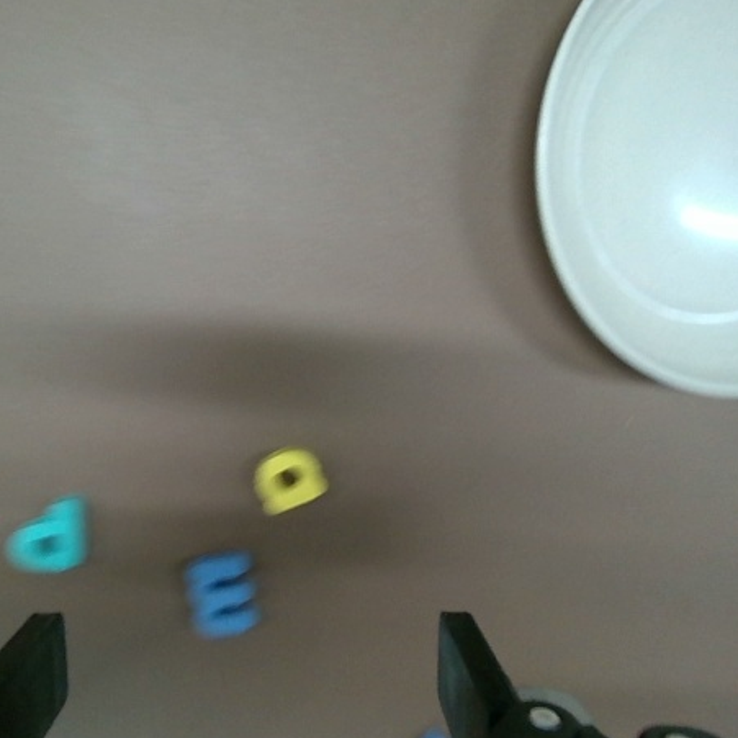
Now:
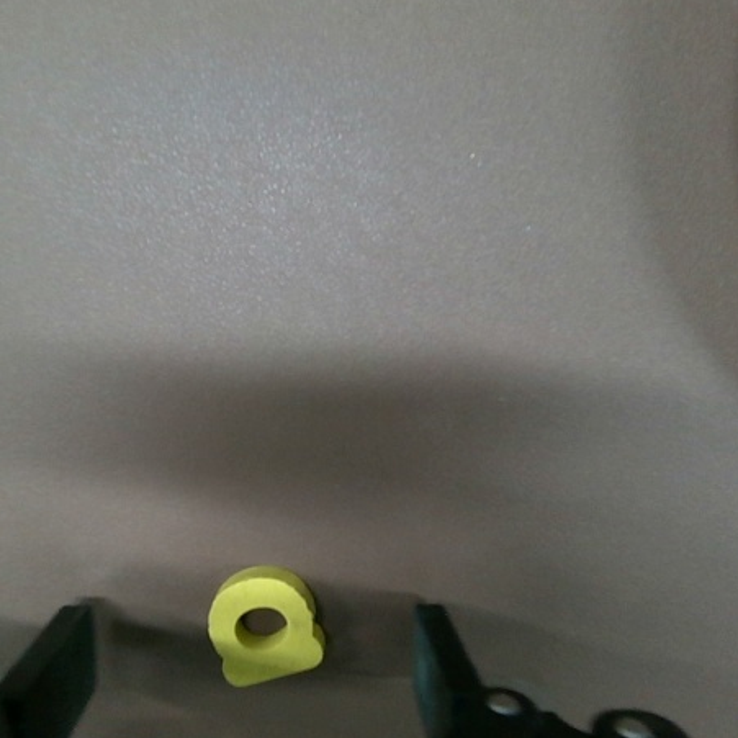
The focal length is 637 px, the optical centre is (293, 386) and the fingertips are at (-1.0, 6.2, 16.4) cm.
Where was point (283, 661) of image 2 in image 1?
[302, 496]
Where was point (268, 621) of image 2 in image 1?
[292, 474]
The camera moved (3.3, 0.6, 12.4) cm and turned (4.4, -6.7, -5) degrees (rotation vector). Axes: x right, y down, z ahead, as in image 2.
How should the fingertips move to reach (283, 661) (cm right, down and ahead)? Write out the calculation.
Match in image 1: (302, 496)
Lens distortion: small
With the camera's turn undone = (302, 496) rotated by (-4.4, 6.7, 5) degrees = (366, 552)
Shift in y = 552 - 661 = -109 px
Pixels from centre = 552 - 386 = 166 px
Depth = (focal length · move down - pixels from centre · move ahead) / shift = (637 · 0.6 - 166 · 12.4) / (-109) = (382.2 - 2058.4) / (-109) = -1676.2 / (-109) = 15.4 cm
Right of the camera = (x - centre x) · depth / focal length = (283 - 293) · 15.4 / 637 = -0.2 cm
Down from the camera = (y - centre y) · depth / focal length = (661 - 386) · 15.4 / 637 = 6.6 cm
Offset = (right, down, depth) - fingertips = (-0.2, 6.6, 15.4) - (-1.0, 6.2, 16.4) = (0.8, 0.4, -1.0) cm
Between the fingers? yes
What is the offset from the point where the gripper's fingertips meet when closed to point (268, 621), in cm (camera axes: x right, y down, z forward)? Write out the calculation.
Match in image 1: (292, 474)
Lens distortion: small
With the camera's turn undone = (292, 474) rotated by (-4.4, 6.7, 5) degrees = (357, 528)
Shift in y = 528 - 621 = -93 px
Pixels from centre = 528 - 386 = 142 px
Depth = (focal length · move down - pixels from centre · move ahead) / shift = (637 · 0.6 - 142 · 12.4) / (-93) = (382.2 - 1760.8) / (-93) = -1378.6 / (-93) = 14.8 cm
Right of the camera = (x - centre x) · depth / focal length = (268 - 293) · 14.8 / 637 = -0.6 cm
Down from the camera = (y - centre y) · depth / focal length = (621 - 386) · 14.8 / 637 = 5.5 cm
Offset = (right, down, depth) - fingertips = (-0.6, 5.5, 14.8) - (-1.0, 6.2, 16.4) = (0.4, -0.7, -1.6) cm
Between the fingers? yes
